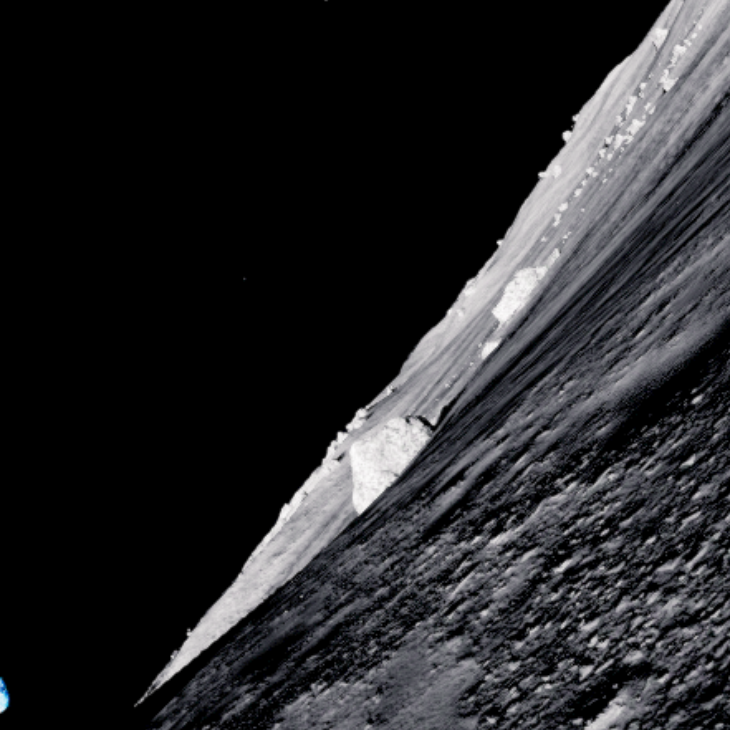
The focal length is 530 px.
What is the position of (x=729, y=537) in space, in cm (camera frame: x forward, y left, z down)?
(131, -99, 47)

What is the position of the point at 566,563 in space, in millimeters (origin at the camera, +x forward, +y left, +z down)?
(1979, -810, 796)

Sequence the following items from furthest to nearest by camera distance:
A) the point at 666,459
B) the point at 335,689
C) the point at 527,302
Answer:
the point at 527,302 > the point at 335,689 > the point at 666,459

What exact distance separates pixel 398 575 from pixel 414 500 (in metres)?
2.20

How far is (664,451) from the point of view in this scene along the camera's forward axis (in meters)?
2.07

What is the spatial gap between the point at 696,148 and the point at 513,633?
23755 millimetres

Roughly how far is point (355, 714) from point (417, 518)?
287 cm

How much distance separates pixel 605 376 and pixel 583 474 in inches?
55.0

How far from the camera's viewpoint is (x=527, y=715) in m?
1.40

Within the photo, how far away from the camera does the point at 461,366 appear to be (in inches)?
2480

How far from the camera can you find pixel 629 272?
8541 millimetres

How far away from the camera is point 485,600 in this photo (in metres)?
2.32

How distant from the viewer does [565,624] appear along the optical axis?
164 centimetres

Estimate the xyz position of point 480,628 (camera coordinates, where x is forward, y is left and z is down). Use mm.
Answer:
(2136, -502, 1133)

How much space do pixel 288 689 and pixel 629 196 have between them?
36256 mm

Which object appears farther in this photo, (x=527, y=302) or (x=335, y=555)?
(x=527, y=302)

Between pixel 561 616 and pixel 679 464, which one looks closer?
pixel 561 616

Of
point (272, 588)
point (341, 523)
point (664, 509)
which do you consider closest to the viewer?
point (664, 509)

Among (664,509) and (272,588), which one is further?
(272,588)

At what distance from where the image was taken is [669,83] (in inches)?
2653

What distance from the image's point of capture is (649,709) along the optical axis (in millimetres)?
1069

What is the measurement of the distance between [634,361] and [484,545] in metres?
1.63

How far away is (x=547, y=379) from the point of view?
5.47 meters
